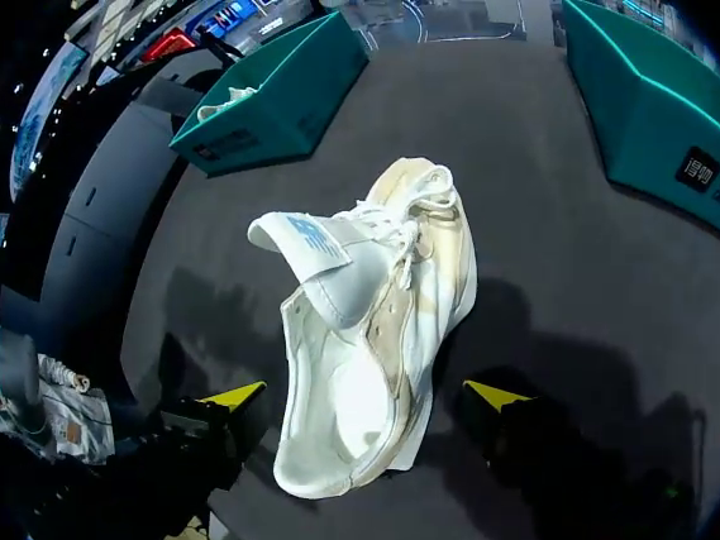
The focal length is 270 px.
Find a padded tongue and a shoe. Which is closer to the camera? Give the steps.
Padded tongue: pixel (335, 259), depth ≈ 11.5 cm
Shoe: pixel (386, 271), depth ≈ 14.5 cm
Comparison: 11.5 < 14.5
Closer to the camera: padded tongue
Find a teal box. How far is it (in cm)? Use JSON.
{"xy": [304, 72], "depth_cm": 30.0}
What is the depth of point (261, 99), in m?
0.268
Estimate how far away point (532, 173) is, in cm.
22.4
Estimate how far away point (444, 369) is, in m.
0.217
